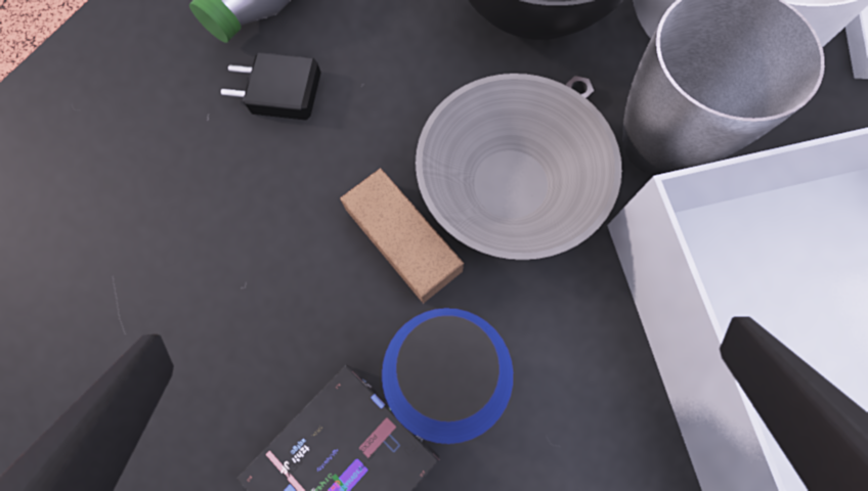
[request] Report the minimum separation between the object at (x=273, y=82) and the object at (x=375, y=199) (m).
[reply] 0.068 meters
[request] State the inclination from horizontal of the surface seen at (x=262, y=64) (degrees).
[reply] 0 degrees
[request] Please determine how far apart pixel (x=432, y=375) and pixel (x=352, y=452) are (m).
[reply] 0.134 meters
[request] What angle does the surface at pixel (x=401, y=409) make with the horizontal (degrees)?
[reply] 68 degrees
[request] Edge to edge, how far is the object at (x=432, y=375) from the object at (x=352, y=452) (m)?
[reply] 0.007 meters
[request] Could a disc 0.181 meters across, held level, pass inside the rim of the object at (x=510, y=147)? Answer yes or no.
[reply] no
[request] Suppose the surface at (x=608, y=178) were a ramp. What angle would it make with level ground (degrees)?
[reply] 46 degrees
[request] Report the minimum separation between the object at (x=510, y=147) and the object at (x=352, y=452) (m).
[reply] 0.090 meters
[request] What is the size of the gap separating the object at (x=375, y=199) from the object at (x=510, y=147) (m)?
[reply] 0.011 meters
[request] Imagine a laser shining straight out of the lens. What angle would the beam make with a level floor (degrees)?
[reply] 73 degrees
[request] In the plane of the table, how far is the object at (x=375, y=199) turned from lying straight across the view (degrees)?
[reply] 51 degrees
